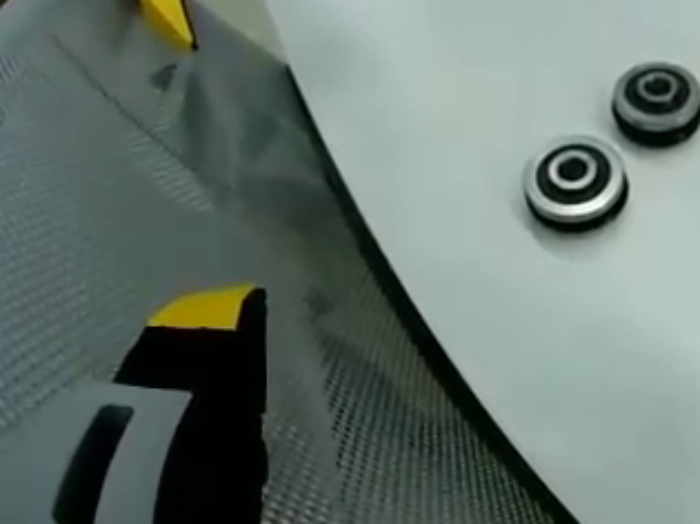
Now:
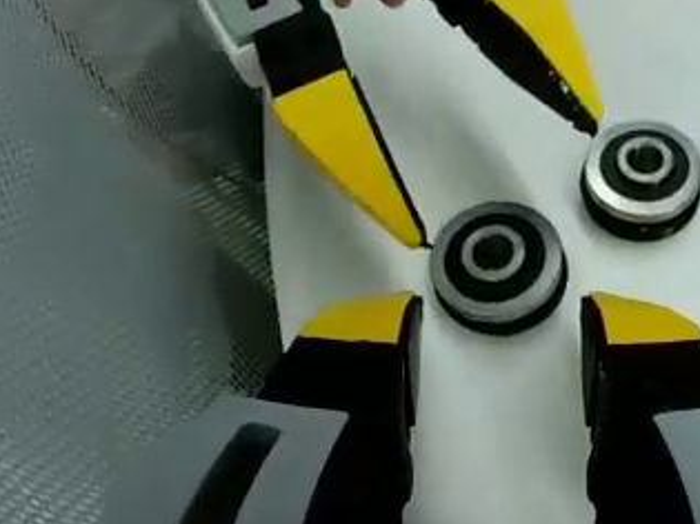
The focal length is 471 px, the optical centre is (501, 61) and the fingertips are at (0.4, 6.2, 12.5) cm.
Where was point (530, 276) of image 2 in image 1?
[602, 182]
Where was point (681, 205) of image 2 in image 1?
[689, 115]
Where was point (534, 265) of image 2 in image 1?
[603, 175]
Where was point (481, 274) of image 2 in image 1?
[566, 184]
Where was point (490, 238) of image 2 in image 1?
[568, 160]
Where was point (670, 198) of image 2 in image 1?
[680, 110]
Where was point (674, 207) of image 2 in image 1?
[684, 117]
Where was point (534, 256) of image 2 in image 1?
[602, 169]
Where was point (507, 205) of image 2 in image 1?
[569, 137]
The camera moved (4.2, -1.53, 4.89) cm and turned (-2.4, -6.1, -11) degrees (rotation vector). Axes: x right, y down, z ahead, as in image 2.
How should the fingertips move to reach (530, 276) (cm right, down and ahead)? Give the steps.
In image 1: (602, 182)
Lens distortion: noticeable, but triangulation still works here
Without the rotation = (602, 182) rotated by (2.4, 6.1, 11) degrees = (630, 186)
Shift in x = 630 − 530 = 100 px
Pixels from centre = 630 − 501 = 129 px
Depth = (focal length × move right − pixels from centre × move ahead) ÷ shift = (471 × 4.2 − 129 × 4.89) ÷ 100 = (1978.2 − 630.81) ÷ 100 = 1347.39 ÷ 100 = 13.5 cm
Right of the camera ≈ 0.9 cm
Down from the camera ≈ 6.6 cm
From the fingertips = (right, down, depth) − fingertips = (0.9, 6.6, 13.5) − (0.4, 6.2, 12.5) = (0.5, 0.4, 1.0) cm
If I closed now, would that point be between the fingertips? maybe
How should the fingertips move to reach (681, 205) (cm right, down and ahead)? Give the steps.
In image 1: (689, 115)
Lens distortion: too large to triangulate
Depth ≈ 14.2 cm
Right of the camera ≈ 5.9 cm
Down from the camera ≈ 4.7 cm
From the fingertips = (right, down, depth) − fingertips = (5.9, 4.7, 14.2) − (0.4, 6.2, 12.5) = (5.5, -1.5, 1.7) cm
If I closed now, would that point be between the fingertips? no
